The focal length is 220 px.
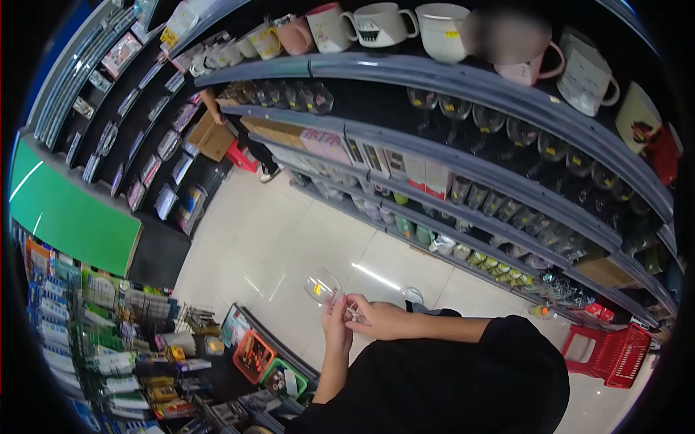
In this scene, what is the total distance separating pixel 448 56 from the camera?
27.2cm

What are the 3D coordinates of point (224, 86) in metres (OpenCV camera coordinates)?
(-0.740, -0.706, 0.996)

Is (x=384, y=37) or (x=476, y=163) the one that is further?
(x=476, y=163)

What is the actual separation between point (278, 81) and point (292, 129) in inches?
10.23

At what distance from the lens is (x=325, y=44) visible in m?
0.37

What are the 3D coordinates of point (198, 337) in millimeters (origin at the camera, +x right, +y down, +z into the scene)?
(-924, 783, 932)

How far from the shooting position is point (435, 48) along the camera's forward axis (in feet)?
0.90

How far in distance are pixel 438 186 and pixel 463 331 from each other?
0.47 meters

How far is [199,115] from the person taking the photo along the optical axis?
1.73 m

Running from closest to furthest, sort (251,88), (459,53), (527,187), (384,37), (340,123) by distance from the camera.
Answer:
(459,53) < (384,37) < (527,187) < (340,123) < (251,88)

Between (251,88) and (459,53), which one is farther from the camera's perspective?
(251,88)

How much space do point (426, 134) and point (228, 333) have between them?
1832mm

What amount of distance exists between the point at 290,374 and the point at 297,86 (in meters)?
1.50

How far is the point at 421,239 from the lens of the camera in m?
1.25

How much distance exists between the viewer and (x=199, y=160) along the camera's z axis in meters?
2.03

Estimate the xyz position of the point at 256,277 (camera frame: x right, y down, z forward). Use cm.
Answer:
(-90.8, 65.4, 190.0)

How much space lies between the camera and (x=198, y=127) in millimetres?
1623

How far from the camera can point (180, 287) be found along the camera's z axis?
187.3 cm

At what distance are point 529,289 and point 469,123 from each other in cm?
102.9

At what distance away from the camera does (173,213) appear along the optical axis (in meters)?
1.88

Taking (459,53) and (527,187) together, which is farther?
(527,187)

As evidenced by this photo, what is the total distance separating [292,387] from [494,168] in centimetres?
156.1

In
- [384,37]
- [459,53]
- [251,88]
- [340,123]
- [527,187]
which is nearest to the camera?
[459,53]
